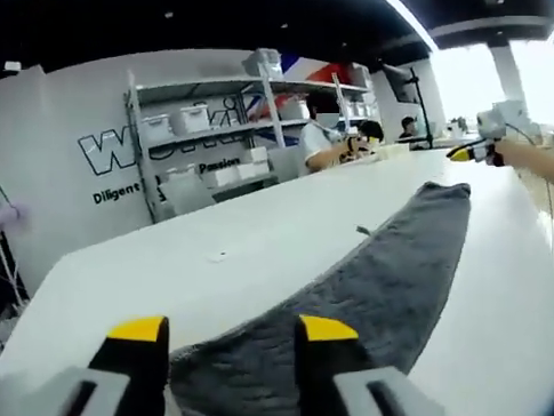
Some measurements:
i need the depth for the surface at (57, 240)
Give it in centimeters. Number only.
155
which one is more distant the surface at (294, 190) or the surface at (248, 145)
surface at (248, 145)
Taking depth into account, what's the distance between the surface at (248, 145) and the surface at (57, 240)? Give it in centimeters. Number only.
248
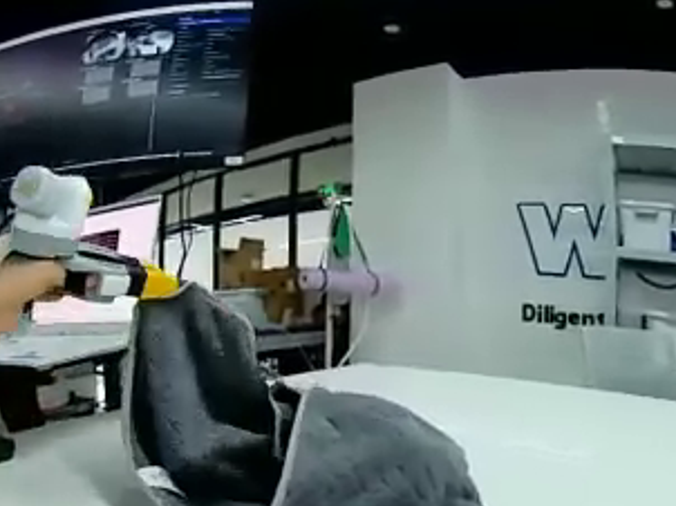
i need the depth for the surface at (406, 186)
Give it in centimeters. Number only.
310
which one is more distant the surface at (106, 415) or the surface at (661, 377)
surface at (661, 377)
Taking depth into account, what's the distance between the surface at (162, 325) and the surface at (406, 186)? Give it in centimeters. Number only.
279
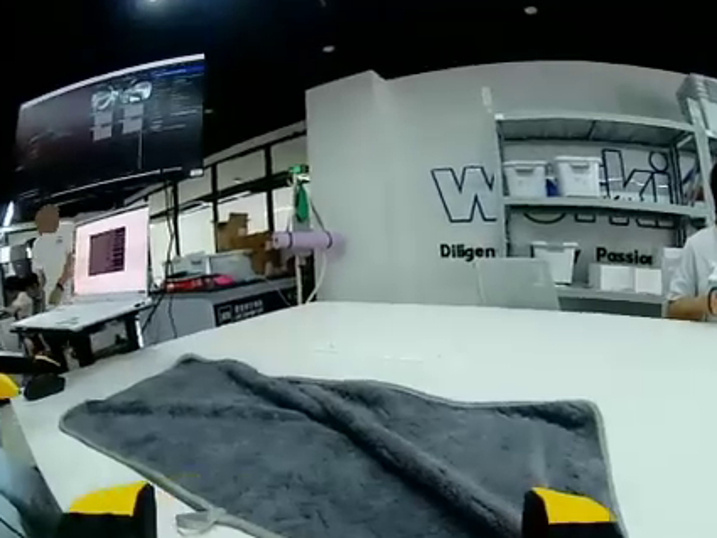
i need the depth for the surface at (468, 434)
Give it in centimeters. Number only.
33
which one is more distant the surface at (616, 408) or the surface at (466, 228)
surface at (466, 228)
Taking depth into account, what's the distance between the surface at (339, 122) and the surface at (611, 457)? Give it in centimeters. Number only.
323
